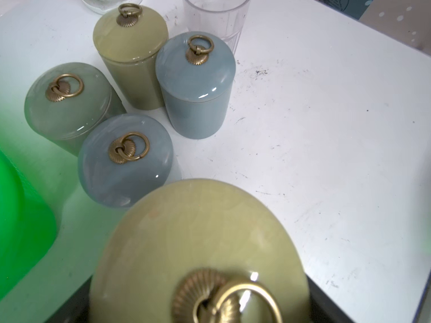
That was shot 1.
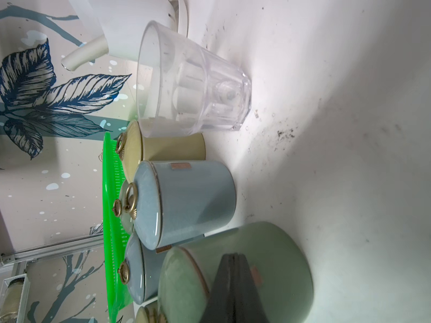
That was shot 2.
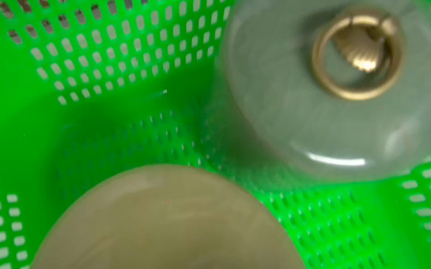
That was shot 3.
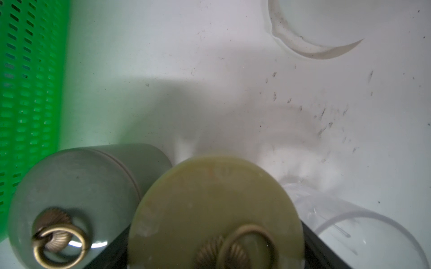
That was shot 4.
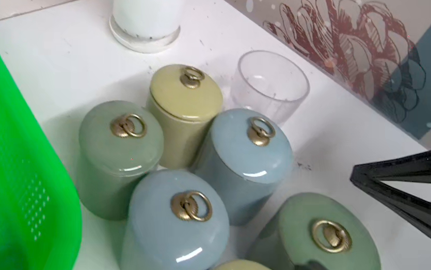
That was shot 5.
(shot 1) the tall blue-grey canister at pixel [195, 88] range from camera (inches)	6.9
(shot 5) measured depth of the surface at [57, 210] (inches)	9.7
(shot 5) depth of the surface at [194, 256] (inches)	10.6
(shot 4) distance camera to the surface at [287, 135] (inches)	7.1
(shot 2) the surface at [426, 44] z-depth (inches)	3.0
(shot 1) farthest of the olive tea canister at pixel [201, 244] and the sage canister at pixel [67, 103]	sage canister
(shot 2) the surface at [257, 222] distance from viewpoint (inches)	6.4
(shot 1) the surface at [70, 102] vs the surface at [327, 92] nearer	surface at [70, 102]
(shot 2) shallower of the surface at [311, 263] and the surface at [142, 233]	surface at [311, 263]
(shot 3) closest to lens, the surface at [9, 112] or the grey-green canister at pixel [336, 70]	grey-green canister at pixel [336, 70]
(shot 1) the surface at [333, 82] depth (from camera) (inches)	11.8
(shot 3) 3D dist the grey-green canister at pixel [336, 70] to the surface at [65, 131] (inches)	5.7
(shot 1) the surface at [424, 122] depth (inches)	11.3
